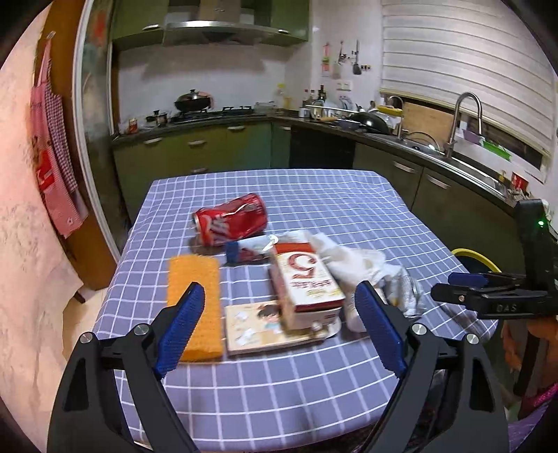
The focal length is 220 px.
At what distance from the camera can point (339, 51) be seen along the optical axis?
133.0 cm

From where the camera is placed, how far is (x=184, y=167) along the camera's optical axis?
56.37 inches

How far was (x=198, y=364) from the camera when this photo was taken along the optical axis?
6.71 inches

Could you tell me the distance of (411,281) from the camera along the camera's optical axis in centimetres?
22.0

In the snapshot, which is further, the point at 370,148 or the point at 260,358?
the point at 370,148

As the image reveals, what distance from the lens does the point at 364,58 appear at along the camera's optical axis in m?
1.19

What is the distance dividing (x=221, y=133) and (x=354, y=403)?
5.438 feet

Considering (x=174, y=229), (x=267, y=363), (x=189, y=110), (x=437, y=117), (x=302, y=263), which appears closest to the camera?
(x=267, y=363)

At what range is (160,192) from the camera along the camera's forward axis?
470mm

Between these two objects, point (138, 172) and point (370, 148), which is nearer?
point (370, 148)

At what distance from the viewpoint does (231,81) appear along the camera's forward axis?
167.0 centimetres

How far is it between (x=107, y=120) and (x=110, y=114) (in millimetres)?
97

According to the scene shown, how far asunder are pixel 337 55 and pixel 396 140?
1.08 meters

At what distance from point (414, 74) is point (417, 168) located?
0.95 m

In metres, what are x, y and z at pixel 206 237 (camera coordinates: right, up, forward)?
(-0.099, -0.010, 0.291)

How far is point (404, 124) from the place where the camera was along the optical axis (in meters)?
1.13

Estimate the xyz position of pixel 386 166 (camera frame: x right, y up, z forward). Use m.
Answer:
(0.522, 0.304, 0.892)
